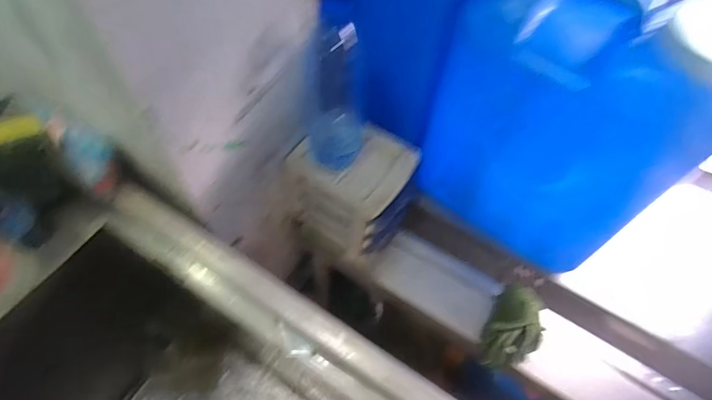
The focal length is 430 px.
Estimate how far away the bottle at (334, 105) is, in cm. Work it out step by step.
Opposite edges: (334, 26), (334, 170)
Actual size ≈ 19.4 cm
Apparent size = 170 - 26 = 144 px
Depth = focal length · actual size / apparent size = 430 · 19.4 / 144 = 57.9 cm
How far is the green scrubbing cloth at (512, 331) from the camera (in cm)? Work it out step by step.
Opposite edges: (511, 284), (511, 365)
Actual size ≈ 12.3 cm
Apparent size = 365 - 284 = 81 px
Depth = focal length · actual size / apparent size = 430 · 12.3 / 81 = 65.3 cm
